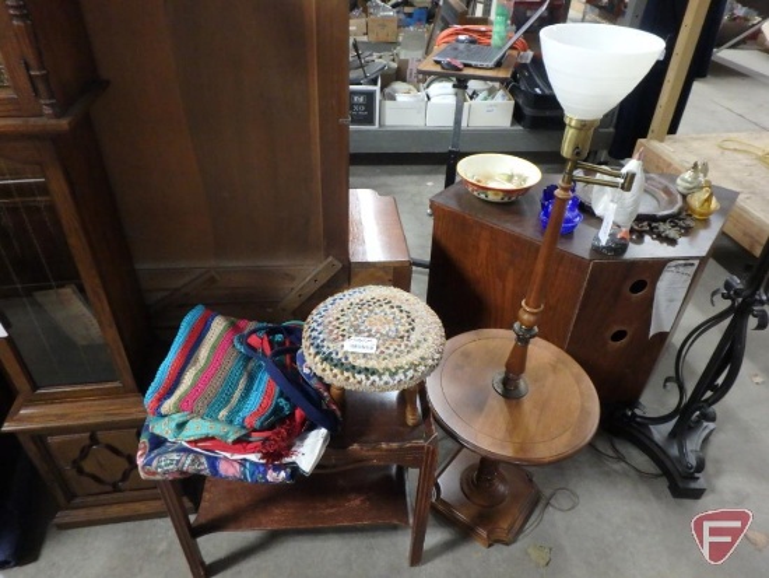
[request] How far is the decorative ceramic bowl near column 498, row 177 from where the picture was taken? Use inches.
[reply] 90.6
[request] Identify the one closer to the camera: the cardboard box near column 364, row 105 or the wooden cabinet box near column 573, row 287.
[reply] wooden cabinet box
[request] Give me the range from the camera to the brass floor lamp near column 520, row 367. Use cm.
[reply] 174.7
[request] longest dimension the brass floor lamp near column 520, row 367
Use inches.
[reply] 50.5
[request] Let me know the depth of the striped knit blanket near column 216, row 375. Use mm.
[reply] 1683
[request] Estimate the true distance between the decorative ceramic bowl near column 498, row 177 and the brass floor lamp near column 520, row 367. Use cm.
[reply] 77.8
